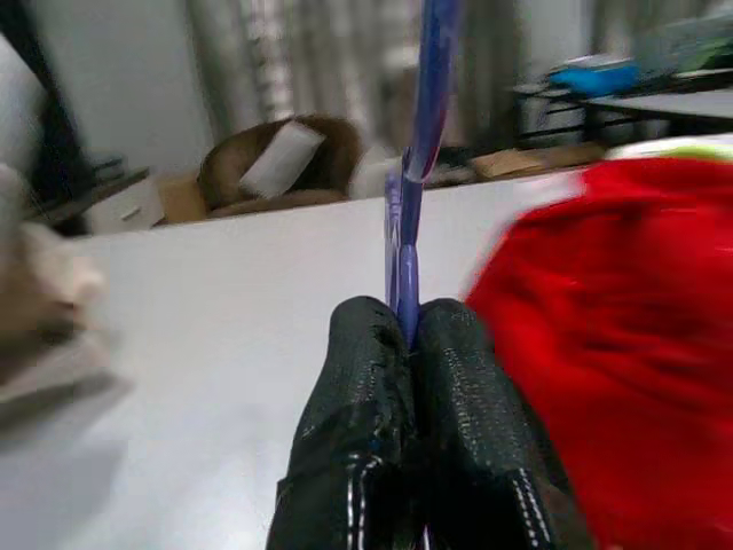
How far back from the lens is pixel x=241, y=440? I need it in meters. 0.276 m
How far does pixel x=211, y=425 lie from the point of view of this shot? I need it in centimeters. 29.3 cm
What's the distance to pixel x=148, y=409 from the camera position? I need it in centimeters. 31.7 cm
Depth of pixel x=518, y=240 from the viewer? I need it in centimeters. 23.2 cm
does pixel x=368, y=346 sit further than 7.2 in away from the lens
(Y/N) N
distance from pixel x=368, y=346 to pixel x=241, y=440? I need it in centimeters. 23.3 cm
